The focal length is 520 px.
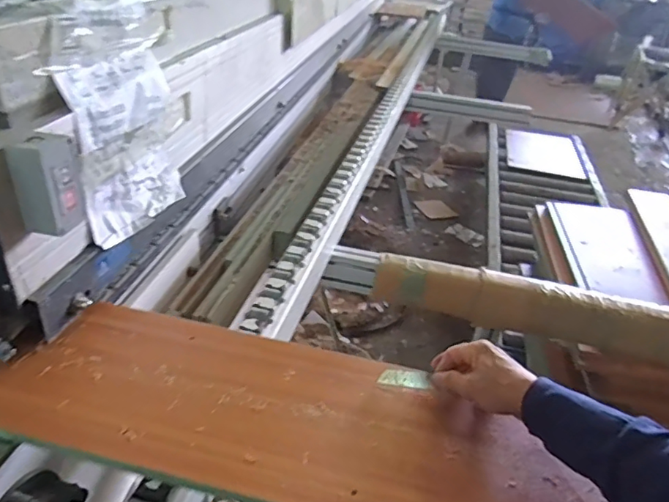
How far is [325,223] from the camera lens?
36.57 inches

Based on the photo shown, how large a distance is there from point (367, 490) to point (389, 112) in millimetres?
1242

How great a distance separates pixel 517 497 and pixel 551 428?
0.071 meters

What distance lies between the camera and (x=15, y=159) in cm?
47.3

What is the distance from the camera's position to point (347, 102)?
165.2cm

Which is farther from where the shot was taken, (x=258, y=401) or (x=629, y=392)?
(x=629, y=392)

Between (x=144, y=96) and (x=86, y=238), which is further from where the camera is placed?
(x=144, y=96)

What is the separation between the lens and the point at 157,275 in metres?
0.827

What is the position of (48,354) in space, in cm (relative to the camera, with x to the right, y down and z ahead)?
(-31.9, 11.6, 56.6)

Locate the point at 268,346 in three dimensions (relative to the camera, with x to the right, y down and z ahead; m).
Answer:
(-0.079, 0.114, 0.608)

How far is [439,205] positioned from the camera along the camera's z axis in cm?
281.3

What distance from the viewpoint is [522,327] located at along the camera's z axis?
0.979m

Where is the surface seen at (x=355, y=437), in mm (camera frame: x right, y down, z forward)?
(21, 185, 505)

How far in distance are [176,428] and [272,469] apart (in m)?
0.108

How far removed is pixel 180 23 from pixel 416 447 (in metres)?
0.706

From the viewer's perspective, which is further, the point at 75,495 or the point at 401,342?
the point at 401,342

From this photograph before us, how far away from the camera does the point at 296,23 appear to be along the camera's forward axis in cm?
138.1

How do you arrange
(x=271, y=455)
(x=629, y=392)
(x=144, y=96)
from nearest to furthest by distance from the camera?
(x=271, y=455)
(x=144, y=96)
(x=629, y=392)

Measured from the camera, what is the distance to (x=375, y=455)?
0.490 metres

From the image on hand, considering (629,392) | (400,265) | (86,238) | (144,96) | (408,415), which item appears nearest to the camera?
(408,415)

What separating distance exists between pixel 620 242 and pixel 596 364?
0.442 meters

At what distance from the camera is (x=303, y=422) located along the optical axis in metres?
0.514

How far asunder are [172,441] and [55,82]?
39.8 centimetres
